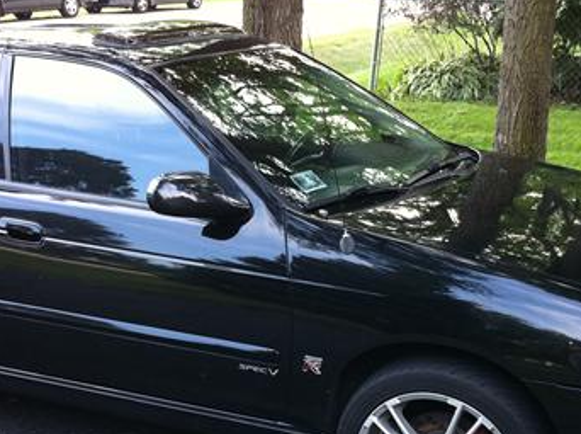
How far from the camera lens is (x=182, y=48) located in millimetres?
4267

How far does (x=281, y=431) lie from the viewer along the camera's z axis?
3551 mm

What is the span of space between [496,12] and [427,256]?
29.8 ft

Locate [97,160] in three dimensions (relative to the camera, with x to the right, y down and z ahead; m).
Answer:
(-0.74, -0.21, 3.86)

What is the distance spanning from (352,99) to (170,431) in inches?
66.2

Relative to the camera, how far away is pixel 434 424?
3.31 metres

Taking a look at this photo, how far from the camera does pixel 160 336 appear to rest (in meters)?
3.67

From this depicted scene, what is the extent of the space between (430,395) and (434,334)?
0.65ft

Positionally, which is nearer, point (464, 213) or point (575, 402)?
point (575, 402)

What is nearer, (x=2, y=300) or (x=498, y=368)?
(x=498, y=368)

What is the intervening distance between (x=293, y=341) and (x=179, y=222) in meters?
0.60

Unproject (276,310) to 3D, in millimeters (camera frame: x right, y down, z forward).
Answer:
(-50, 321, 3450)

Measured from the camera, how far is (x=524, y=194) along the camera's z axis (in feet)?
13.0

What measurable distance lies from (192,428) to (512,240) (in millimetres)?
1352

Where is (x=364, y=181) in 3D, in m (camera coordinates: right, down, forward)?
(0.28, -0.14, 3.91)

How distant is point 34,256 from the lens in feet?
12.7

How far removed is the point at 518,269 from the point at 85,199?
1635mm

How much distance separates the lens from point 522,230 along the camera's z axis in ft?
11.6

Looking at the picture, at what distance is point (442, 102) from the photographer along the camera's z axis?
1186cm

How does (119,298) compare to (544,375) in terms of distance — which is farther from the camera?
(119,298)

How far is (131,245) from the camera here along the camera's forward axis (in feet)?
12.1
